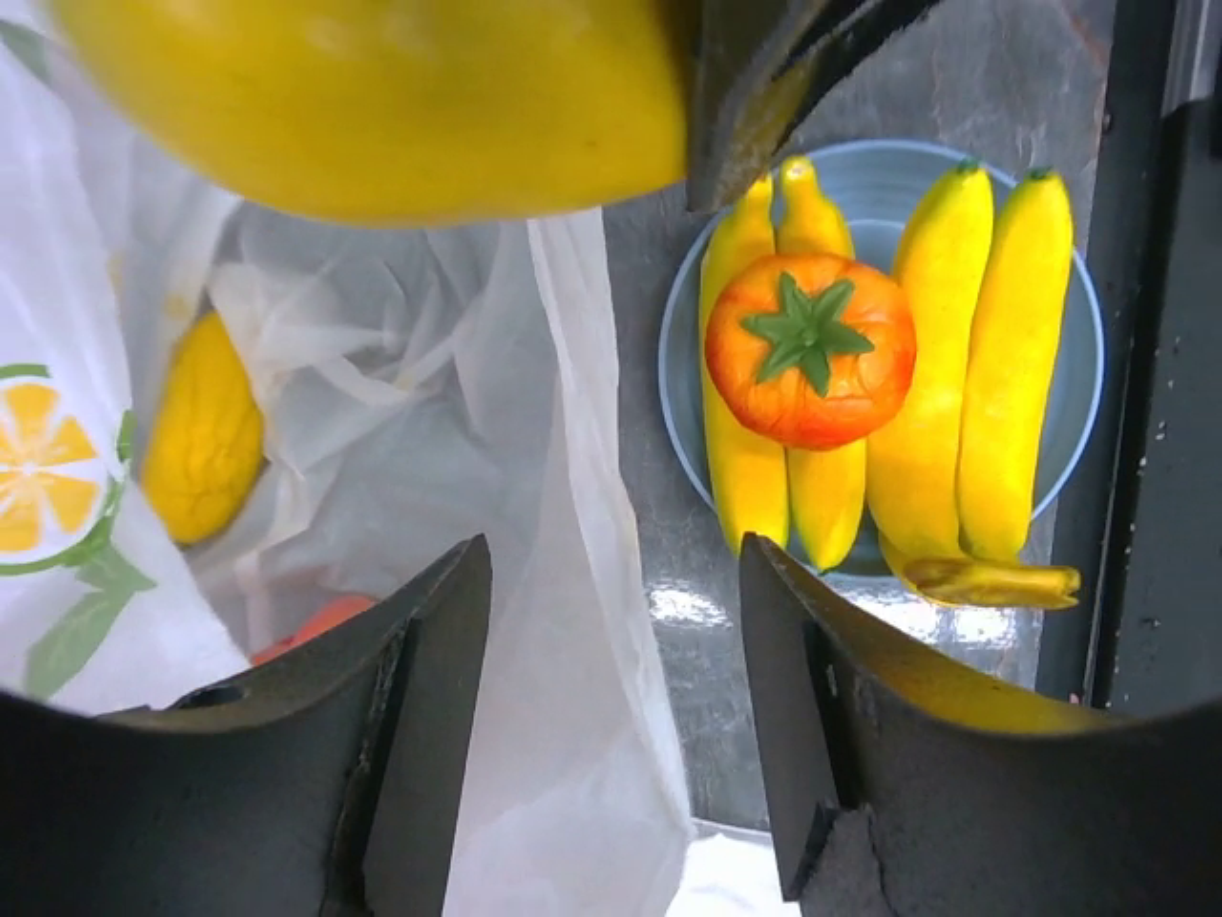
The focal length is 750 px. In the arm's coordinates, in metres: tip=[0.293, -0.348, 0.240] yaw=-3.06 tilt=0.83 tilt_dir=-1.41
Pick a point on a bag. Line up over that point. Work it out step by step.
Bag: at (434, 371)
Going straight down, the gripper lands at: (660, 472)
Error right in the image ≈ -0.103 m
Error up in the image ≈ 0.049 m
Image right, in the arm's axes = (cos(yaw), sin(yaw)) = (cos(-3.06), sin(-3.06)) = (-0.997, -0.082)
Image up, in the arm's axes = (-sin(yaw), cos(yaw)) = (0.082, -0.997)
Move = error right × image right + error up × image up = -0.103 × (-0.997, -0.082) + 0.049 × (0.082, -0.997) = (0.107, -0.040) m
New position = tip + move = (0.293, -0.348) + (0.107, -0.040) = (0.400, -0.388) m
Length of the move = √(0.107² + (-0.040)²) = 0.114 m
Lined up already (within 0.02 m)? 0.114 ≥ 0.02, so no
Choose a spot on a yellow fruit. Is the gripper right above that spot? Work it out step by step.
Yellow fruit: at (205, 440)
Going straight down, the gripper lands at: (660, 472)
Error right in the image ≈ -0.207 m
Error up in the image ≈ 0.018 m
Image right, in the arm's axes = (cos(yaw), sin(yaw)) = (cos(-3.06), sin(-3.06)) = (-0.997, -0.082)
Image up, in the arm's axes = (-sin(yaw), cos(yaw)) = (0.082, -0.997)
Move = error right × image right + error up × image up = -0.207 × (-0.997, -0.082) + 0.018 × (0.082, -0.997) = (0.208, -0.001) m
New position = tip + move = (0.293, -0.348) + (0.208, -0.001) = (0.501, -0.349) m
Length of the move = √(0.208² + (-0.001)²) = 0.208 m
Lined up (within 0.02 m)? 0.208 ≥ 0.02, so no
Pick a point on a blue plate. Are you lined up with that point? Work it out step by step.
Blue plate: at (875, 180)
Going straight down, the gripper lands at: (660, 472)
Error right in the image ≈ 0.100 m
Error up in the image ≈ 0.136 m
Image right, in the arm's axes = (cos(yaw), sin(yaw)) = (cos(-3.06), sin(-3.06)) = (-0.997, -0.082)
Image up, in the arm's axes = (-sin(yaw), cos(yaw)) = (0.082, -0.997)
Move = error right × image right + error up × image up = 0.100 × (-0.997, -0.082) + 0.136 × (0.082, -0.997) = (-0.089, -0.144) m
New position = tip + move = (0.293, -0.348) + (-0.089, -0.144) = (0.204, -0.492) m
Length of the move = √((-0.089)² + (-0.144)²) = 0.169 m
Lined up (within 0.02 m)? 0.169 ≥ 0.02, so no
